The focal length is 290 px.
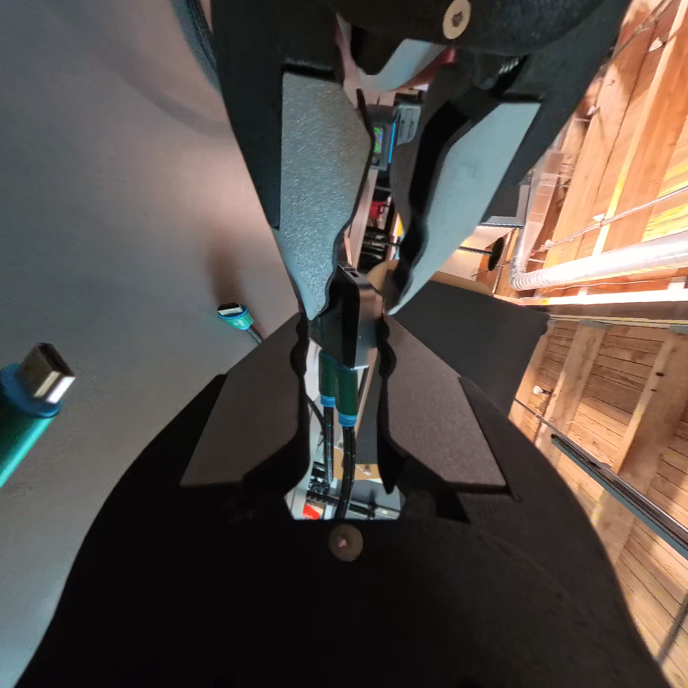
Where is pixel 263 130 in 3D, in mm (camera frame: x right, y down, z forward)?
(-20, -53, 72)

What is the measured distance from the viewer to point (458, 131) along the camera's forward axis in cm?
8.2

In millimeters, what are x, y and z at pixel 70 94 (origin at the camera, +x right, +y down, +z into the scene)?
(-89, -81, 94)

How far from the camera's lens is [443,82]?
0.295ft

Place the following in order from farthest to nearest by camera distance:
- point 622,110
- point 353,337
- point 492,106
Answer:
1. point 622,110
2. point 353,337
3. point 492,106

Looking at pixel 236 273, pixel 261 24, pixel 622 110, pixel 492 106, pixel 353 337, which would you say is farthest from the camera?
pixel 622 110

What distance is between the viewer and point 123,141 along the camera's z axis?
11.3cm

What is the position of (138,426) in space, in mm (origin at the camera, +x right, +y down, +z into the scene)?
(-111, 45, 156)

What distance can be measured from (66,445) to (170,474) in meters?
0.095

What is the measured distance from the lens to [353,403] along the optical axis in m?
0.141

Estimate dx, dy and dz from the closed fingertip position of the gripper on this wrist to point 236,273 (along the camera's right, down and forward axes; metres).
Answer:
(-0.078, -0.038, 0.058)

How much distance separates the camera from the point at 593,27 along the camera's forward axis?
69mm

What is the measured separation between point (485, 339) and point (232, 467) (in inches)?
19.40

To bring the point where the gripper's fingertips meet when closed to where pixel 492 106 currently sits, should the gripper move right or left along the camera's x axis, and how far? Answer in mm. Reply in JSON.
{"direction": "right", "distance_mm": 41}

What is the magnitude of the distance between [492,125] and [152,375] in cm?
18.2

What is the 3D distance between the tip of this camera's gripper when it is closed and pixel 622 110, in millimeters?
6633

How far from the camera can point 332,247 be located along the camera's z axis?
10.4cm

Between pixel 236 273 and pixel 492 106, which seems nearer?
pixel 492 106

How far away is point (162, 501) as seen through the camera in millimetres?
59

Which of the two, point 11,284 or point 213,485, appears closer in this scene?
point 213,485

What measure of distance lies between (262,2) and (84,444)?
0.164 metres

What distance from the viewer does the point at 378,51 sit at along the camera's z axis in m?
0.065

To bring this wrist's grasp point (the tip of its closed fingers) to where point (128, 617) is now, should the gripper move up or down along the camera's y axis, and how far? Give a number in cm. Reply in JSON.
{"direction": "down", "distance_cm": 5.3}

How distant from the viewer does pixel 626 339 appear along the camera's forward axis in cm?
327.3

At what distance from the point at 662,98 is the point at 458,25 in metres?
5.440

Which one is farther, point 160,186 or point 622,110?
point 622,110

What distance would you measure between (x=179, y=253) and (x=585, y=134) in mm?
7034
